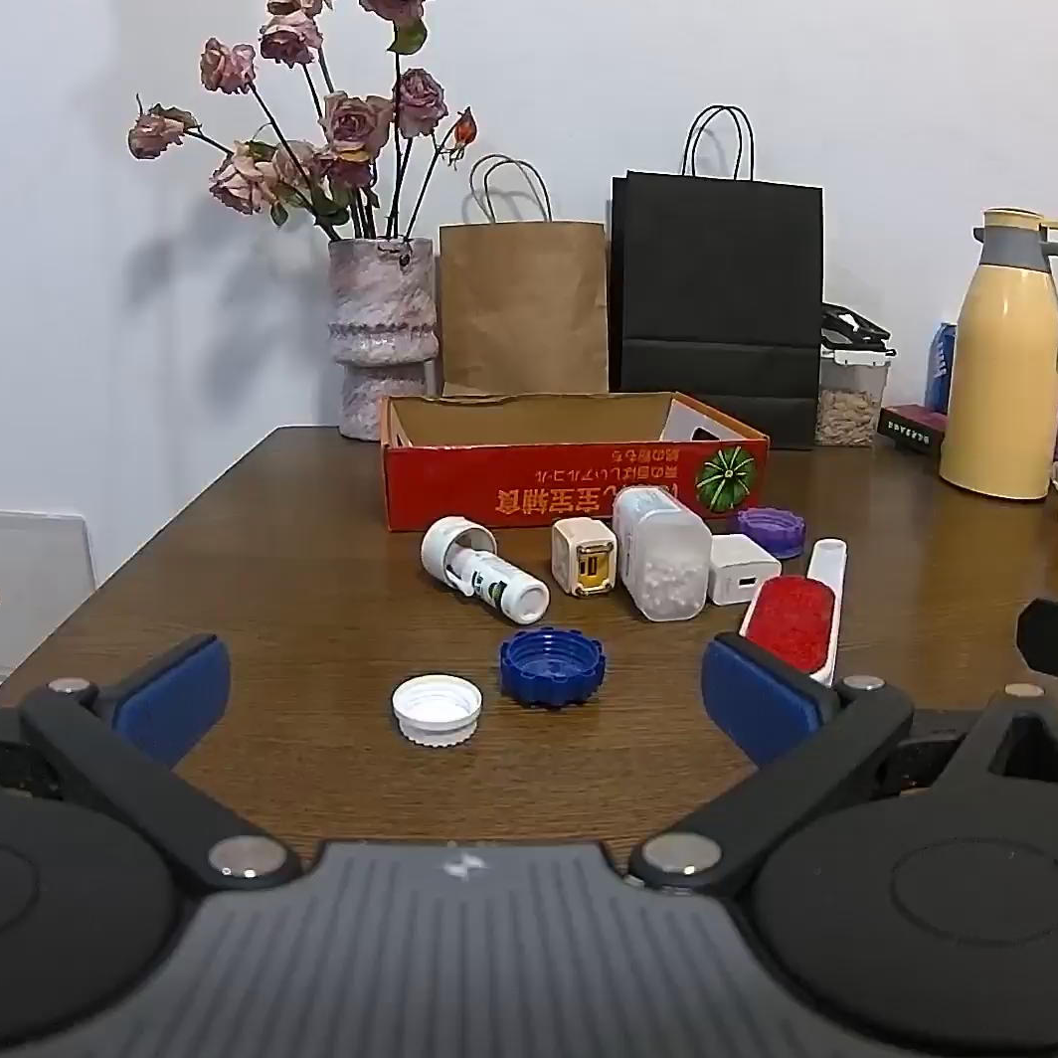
Estimate the width of the white cap @ column 438, row 709: is it above 0.9 in?
Options: No | Yes
Yes

Going from the white pill bottle @ column 484, row 575 to the white cap @ column 438, row 709, what are the camera-frame left/right, up/down and forward/back distances?
Options: 0.9 in to the left / 1.7 in down / 5.1 in back | 0.9 in to the left / 1.7 in up / 5.1 in back | 0.9 in to the right / 1.7 in up / 5.1 in back | 0.9 in to the right / 1.7 in down / 5.1 in back
0.9 in to the left / 1.7 in down / 5.1 in back

Toward which side of the frame must the open red cardboard box @ column 572, row 480 be moved to get to the white charger @ column 741, row 570? Say left or right.
Options: left | right
right

Quick one: in the image, is the open red cardboard box @ column 572, row 480 down or up from the white cap @ column 438, row 709?
Options: down | up
up

The white cap @ column 438, row 709 is fixed. To meet it, should the open red cardboard box @ column 572, row 480 go farther from the camera or closer to the camera? Reply with one of those two words.
Options: closer | farther
closer

